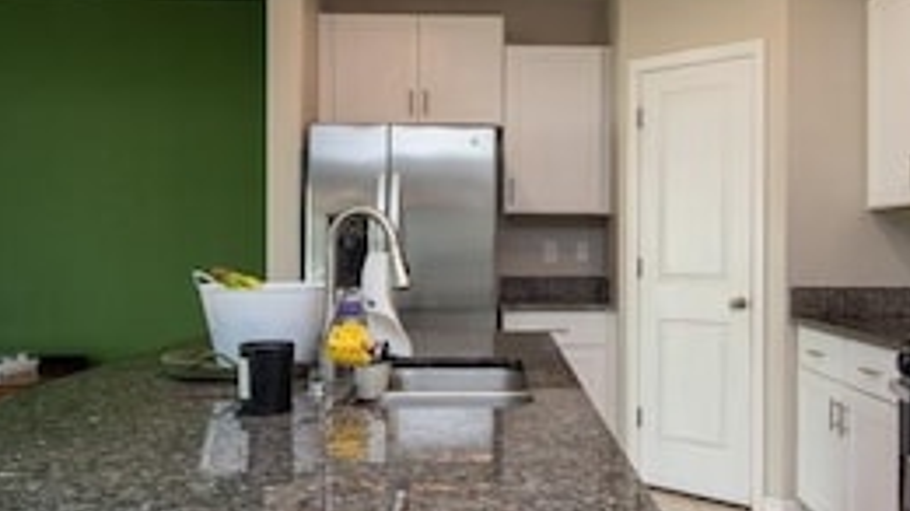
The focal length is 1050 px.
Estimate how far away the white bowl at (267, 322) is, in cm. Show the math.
Edges: (204, 321), (324, 322)
True size ≈ 23.6 cm
Apparent size = sqrt((324 - 204)^2 + (322 - 321)^2) = 120 px
Depth = focal length * true size / apparent size = 1050 * 23.6 / 120 = 206.5 cm
